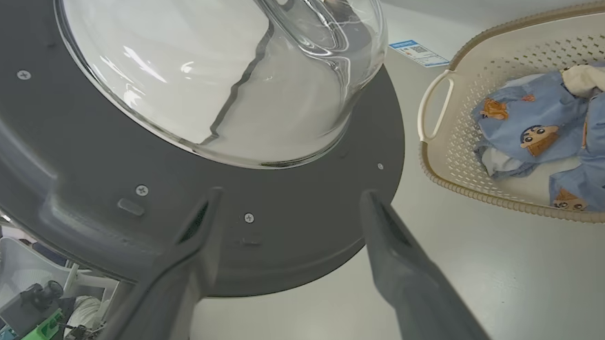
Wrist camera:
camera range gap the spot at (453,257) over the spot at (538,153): 13.0cm
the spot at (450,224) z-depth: 60.2cm
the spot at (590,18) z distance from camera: 37.0cm
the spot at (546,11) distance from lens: 40.4cm
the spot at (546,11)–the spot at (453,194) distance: 31.6cm
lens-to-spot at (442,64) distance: 67.4cm
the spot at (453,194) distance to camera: 61.4cm
